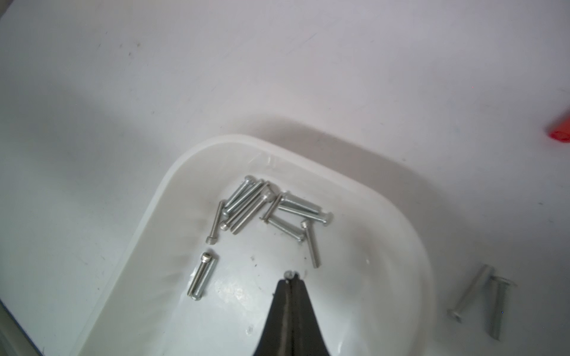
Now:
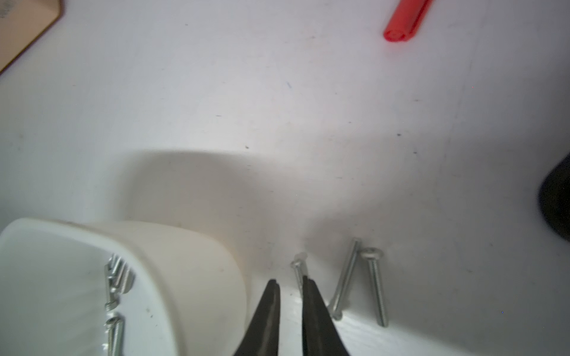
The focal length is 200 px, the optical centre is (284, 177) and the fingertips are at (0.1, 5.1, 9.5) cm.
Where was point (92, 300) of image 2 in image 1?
[197, 229]
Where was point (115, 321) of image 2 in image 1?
[211, 257]
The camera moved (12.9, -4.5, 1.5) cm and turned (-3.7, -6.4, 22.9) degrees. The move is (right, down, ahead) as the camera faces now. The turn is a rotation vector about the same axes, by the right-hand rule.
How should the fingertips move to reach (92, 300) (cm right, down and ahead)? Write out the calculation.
In image 1: (197, 229)
Lens distortion: small
Corrected for the turn = (197, 229) rotated by (3.7, 6.4, -22.9) degrees = (246, 238)
Parallax in x = 246 - 92 = 154 px
Pixels from centre = 246 - 284 = -38 px
Depth = (focal length * move right - pixels from centre * move ahead) / parallax = (200 * 12.9 - (-38) * 1.5) / 154 = (2580 - (-57)) / 154 = 2637 / 154 = 17.1 cm
Right of the camera ≈ -16.5 cm
Down from the camera ≈ 9.9 cm
From the fingertips = (right, down, depth) - fingertips = (-16.5, 9.9, 17.1) - (0.1, 5.1, 9.5) = (-16.6, 4.8, 7.6) cm
Between the fingers? no
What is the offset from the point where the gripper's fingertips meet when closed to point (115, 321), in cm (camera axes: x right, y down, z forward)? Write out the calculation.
In image 1: (211, 257)
Lens distortion: small
Corrected for the turn = (211, 257) rotated by (3.7, 6.4, -22.9) degrees = (268, 257)
Parallax in x = 268 - 115 = 153 px
Pixels from centre = 268 - 284 = -16 px
Depth = (focal length * move right - pixels from centre * move ahead) / parallax = (200 * 12.9 - (-16) * 1.5) / 153 = (2580 - (-24)) / 153 = 2604 / 153 = 17.0 cm
Right of the camera ≈ -14.4 cm
Down from the camera ≈ 11.5 cm
From the fingertips = (right, down, depth) - fingertips = (-14.4, 11.5, 17.0) - (0.1, 5.1, 9.5) = (-14.5, 6.4, 7.5) cm
Between the fingers? no
